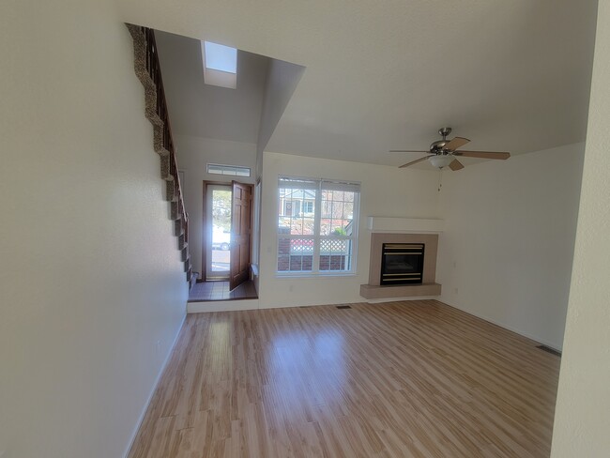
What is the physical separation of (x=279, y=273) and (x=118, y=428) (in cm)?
280

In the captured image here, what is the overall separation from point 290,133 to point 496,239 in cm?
367

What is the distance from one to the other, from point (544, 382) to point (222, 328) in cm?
365

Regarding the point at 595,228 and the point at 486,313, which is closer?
the point at 595,228

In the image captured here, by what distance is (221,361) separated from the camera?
8.05ft

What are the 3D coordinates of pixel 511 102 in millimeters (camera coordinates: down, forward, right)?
(-1137, 2100, 1864)

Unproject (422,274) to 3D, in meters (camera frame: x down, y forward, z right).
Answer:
(0.94, 4.81, 2.43)

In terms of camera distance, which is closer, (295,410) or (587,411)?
(587,411)

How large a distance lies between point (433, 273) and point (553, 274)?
1923 millimetres

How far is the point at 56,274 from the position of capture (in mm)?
890

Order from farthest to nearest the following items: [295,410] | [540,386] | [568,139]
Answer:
[568,139]
[540,386]
[295,410]

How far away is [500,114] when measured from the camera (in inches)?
91.4

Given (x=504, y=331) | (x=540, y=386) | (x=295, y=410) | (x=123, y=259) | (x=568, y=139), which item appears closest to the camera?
(x=123, y=259)

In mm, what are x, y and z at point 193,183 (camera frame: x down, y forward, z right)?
(-916, 4688, -2237)

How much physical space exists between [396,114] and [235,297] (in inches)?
137

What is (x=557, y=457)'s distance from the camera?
644mm

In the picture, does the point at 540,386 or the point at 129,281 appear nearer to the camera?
the point at 129,281

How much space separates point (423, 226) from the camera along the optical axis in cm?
468

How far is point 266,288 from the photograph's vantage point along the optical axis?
3979mm

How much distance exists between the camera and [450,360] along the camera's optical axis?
264 cm

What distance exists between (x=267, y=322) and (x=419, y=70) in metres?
3.39

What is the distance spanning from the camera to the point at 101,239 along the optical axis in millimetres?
1201

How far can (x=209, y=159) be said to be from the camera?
4.75 metres
